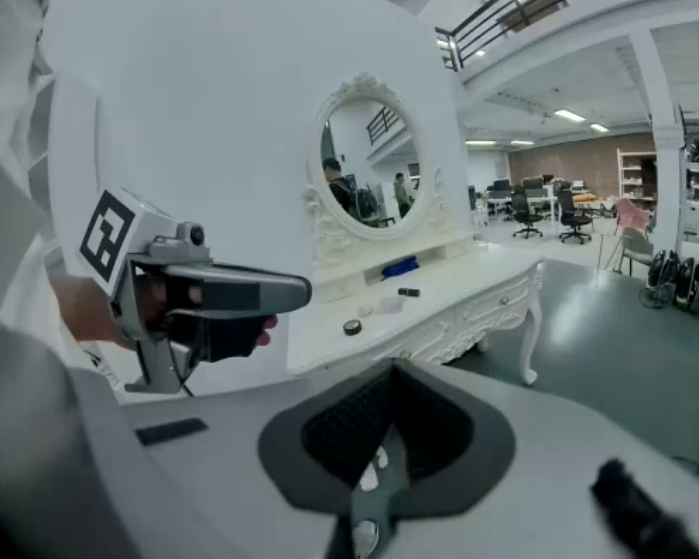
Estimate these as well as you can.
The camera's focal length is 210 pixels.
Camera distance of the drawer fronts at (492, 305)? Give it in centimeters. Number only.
63
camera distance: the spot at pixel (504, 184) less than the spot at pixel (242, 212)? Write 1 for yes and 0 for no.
0
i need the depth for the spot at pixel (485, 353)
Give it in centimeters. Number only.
118
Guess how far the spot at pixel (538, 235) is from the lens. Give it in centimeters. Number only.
328
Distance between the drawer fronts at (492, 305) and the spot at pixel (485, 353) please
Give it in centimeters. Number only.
77
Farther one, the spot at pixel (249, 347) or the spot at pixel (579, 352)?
spot at pixel (579, 352)
